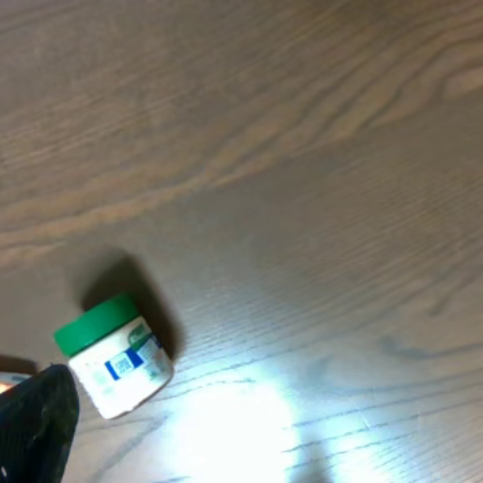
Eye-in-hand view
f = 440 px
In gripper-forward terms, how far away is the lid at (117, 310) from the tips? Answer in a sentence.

The approach depth from the fingertips to the lid at (117, 310) is about 8.7 in.

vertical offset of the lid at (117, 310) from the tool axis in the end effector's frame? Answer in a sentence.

The up/down offset of the lid at (117, 310) from the tool axis, in gripper coordinates, is 4.9 in down.

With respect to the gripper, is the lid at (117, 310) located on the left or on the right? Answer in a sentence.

For alignment with the lid at (117, 310), the direction of travel is left.

